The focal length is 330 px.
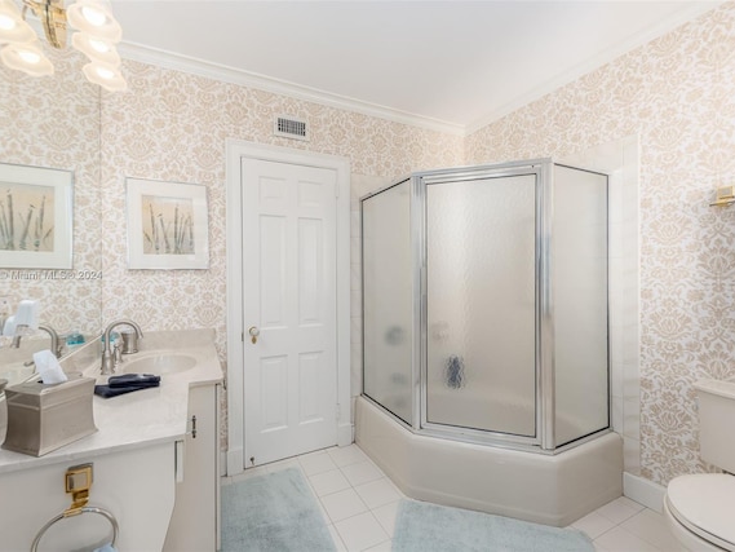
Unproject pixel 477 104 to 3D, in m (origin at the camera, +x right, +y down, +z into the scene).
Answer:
(0.84, -1.33, 2.62)

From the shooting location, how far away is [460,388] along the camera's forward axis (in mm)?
1990

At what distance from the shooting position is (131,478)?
0.90 meters

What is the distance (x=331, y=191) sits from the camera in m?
2.44

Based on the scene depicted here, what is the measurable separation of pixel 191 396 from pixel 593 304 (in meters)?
2.20

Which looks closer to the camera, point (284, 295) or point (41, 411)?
point (41, 411)

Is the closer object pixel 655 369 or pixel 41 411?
pixel 41 411

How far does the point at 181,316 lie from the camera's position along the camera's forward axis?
6.52 ft

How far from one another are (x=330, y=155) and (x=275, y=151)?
40cm

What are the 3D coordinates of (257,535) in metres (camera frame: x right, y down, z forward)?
(-0.55, 1.28, 1.61)

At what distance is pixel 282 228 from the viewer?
7.48ft

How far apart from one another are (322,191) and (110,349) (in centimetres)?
159

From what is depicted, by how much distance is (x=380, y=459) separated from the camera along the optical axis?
2211mm

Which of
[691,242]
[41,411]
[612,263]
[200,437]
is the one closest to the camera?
[41,411]

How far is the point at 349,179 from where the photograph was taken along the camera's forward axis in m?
2.52

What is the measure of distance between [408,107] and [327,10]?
3.64ft

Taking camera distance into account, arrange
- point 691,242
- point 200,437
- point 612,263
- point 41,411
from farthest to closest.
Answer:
1. point 612,263
2. point 691,242
3. point 200,437
4. point 41,411

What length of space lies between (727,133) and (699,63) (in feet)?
1.28

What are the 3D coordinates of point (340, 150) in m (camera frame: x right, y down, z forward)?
(-0.21, -0.94, 2.49)

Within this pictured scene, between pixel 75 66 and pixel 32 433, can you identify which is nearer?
pixel 32 433

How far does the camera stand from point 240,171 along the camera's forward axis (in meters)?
2.14

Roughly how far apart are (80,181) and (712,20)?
3.11 meters

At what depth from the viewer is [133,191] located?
6.02ft
